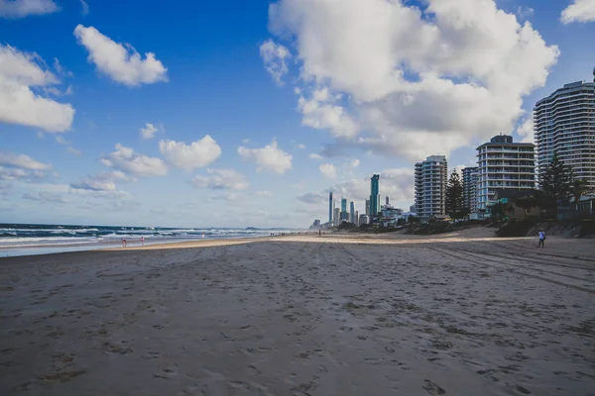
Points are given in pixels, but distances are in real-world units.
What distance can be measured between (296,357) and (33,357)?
3578 millimetres

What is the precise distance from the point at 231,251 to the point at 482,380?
20.3 m

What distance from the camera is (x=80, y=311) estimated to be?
6539mm

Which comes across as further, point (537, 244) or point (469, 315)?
point (537, 244)

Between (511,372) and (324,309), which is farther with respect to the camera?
(324,309)

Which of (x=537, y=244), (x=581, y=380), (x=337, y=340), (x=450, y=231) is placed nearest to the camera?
(x=581, y=380)

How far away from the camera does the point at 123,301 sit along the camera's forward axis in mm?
7438

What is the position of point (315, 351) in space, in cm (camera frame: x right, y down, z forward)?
(26, 223, 443)

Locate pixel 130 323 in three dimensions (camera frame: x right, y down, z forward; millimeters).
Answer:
(-3100, 2328, 5695)

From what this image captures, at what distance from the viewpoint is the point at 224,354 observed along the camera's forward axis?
4.28 meters

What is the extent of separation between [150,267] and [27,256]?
597 inches

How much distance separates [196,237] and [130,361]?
226ft

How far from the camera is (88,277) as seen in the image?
1129cm

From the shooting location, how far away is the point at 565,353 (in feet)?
14.4

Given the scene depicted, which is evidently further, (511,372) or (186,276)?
(186,276)

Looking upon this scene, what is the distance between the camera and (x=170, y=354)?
14.0 ft

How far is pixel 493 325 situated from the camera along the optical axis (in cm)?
571

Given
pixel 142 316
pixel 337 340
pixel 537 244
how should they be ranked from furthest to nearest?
pixel 537 244 → pixel 142 316 → pixel 337 340

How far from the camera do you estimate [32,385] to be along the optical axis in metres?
3.43

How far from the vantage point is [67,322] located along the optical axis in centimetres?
578

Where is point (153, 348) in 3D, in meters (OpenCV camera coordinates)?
(-2.10, 2.20, 4.47)

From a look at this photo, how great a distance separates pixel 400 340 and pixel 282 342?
189cm

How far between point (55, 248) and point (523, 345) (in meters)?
38.2
